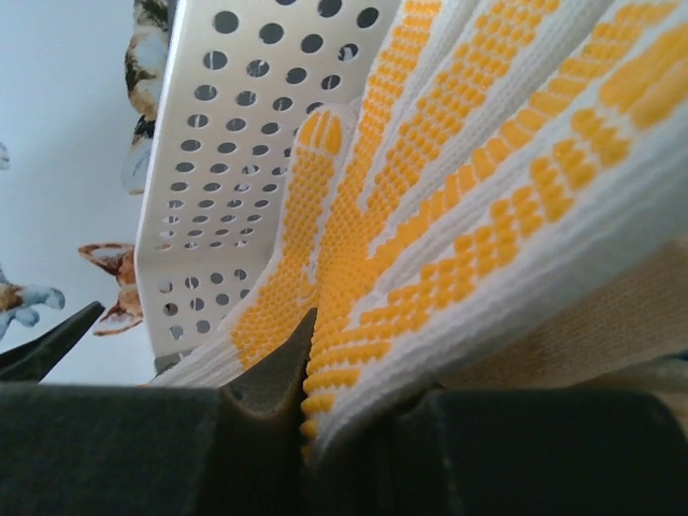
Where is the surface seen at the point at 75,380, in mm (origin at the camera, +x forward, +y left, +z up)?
(612, 395, -172)

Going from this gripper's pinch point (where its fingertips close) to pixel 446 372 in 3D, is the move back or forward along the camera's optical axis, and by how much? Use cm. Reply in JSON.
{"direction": "back", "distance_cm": 8.1}

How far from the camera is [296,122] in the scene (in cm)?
18.5

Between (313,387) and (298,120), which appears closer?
(313,387)

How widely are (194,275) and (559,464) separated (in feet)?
0.849

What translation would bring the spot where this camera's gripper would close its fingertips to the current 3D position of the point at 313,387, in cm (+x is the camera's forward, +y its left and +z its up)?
(-6.9, 0.3, -0.4)

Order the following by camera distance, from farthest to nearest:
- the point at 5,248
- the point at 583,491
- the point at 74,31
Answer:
the point at 5,248 > the point at 74,31 > the point at 583,491

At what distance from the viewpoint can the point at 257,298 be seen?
0.578ft

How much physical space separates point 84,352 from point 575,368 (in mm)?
672

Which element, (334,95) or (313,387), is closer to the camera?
(313,387)

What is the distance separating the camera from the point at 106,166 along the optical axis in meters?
0.522

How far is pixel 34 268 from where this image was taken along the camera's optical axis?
1.715 ft

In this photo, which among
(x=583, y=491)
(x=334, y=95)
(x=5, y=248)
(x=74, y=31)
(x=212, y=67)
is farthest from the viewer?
(x=5, y=248)

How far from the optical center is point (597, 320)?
0.092m

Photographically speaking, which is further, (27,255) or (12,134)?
(27,255)

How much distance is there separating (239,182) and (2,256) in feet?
1.496

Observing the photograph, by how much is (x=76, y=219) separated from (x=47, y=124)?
11.7cm

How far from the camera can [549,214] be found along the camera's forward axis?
6.2 cm

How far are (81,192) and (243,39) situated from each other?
0.477m

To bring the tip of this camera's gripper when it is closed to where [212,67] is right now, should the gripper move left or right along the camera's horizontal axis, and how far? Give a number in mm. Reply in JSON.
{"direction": "left", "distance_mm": 44}

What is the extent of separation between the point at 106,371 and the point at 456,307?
70.2 cm

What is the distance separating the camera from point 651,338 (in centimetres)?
9.1

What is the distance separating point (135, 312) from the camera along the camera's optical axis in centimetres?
62.4

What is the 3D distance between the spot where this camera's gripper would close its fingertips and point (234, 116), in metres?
0.093

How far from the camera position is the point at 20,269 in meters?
0.514

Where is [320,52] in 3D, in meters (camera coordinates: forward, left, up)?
(0.156, 0.009, 0.078)

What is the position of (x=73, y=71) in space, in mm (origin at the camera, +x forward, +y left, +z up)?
(465, 302, 213)
